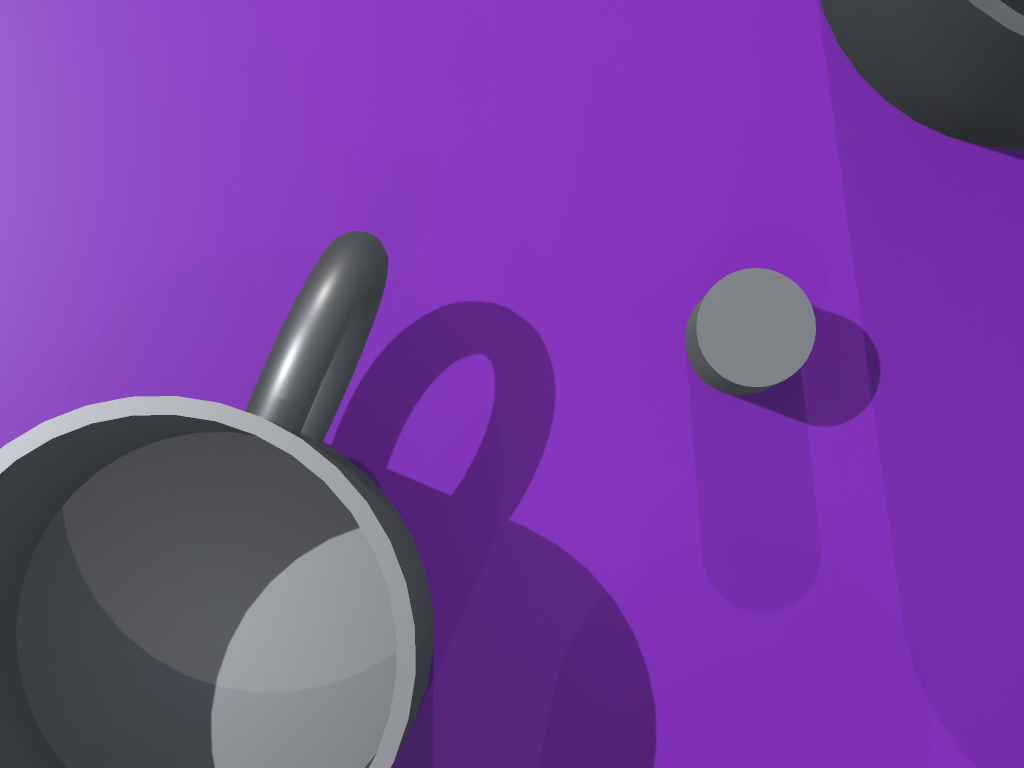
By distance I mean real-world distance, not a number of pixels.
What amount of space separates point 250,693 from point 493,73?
0.128 meters

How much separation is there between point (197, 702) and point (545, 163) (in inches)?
4.83

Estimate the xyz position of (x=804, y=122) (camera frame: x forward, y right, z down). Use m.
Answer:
(0.449, 0.057, -0.051)

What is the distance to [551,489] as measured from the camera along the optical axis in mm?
445

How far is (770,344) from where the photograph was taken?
0.418 m

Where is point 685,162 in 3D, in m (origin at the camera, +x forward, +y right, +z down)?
(0.449, 0.034, -0.043)

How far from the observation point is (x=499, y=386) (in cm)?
44.6

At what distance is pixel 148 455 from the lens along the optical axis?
1.449 feet

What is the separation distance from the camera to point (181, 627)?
0.440 meters

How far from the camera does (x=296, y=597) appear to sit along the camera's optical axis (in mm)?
440

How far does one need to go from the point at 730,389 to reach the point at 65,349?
0.420ft

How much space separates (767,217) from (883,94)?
0.107ft

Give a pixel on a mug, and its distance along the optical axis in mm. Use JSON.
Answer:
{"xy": [214, 569], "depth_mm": 440}

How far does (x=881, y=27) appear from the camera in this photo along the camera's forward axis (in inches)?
16.33

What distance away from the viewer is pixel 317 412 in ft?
1.388
